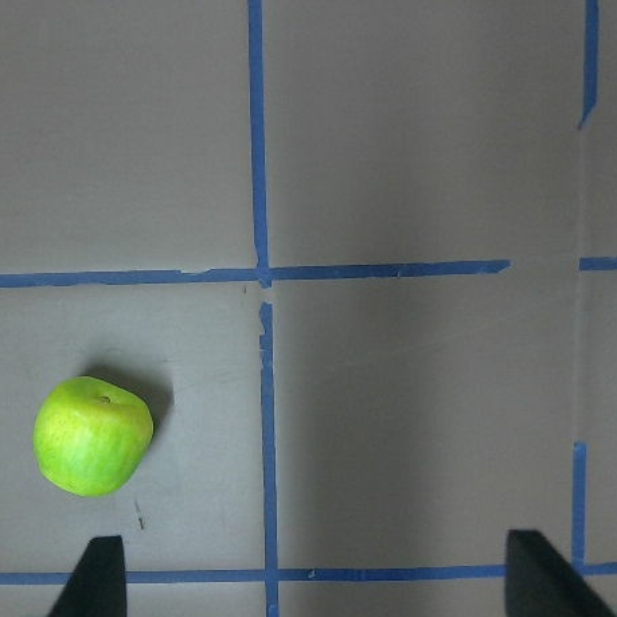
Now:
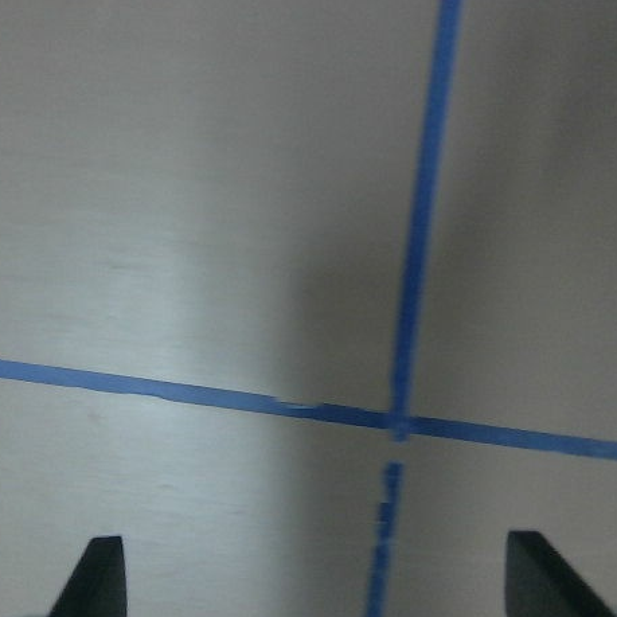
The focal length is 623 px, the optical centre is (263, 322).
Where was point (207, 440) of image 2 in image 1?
[138, 309]
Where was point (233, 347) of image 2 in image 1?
[145, 240]
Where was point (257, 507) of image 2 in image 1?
[180, 352]
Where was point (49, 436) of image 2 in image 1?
[28, 325]
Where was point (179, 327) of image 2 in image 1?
[107, 232]
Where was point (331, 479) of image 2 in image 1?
[226, 323]
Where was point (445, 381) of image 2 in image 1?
[287, 240]
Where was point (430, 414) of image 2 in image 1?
[283, 265]
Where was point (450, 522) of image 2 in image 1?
[312, 340]
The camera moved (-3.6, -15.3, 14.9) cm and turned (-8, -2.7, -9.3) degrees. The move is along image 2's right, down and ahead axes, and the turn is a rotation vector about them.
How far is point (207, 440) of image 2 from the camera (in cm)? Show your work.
In image 1: (138, 309)
Lens distortion: small
Corrected for the turn = (138, 309) rotated by (8, 2.7, 9.3) degrees = (177, 204)
Shift in y = 204 − 440 = -236 px
Pixels from centre = 204 − 322 = -118 px
Depth = (focal length × move down − pixels from centre × move ahead) / shift = (623 × (-15.3) − (-118) × 14.9) / (-236) = (-9531.9 − (-1758.2)) / (-236) = -7773.7 / (-236) = 32.9 cm
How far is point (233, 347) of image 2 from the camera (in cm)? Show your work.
In image 1: (145, 240)
Lens distortion: small
Corrected for the turn = (145, 240) rotated by (8, 2.7, 9.3) degrees = (194, 134)
Shift in y = 134 − 347 = -213 px
Pixels from centre = 134 − 322 = -188 px
Depth = (focal length × move down − pixels from centre × move ahead) / shift = (623 × (-15.3) − (-188) × 14.9) / (-213) = (-9531.9 − (-2801.2)) / (-213) = -6730.7 / (-213) = 31.6 cm
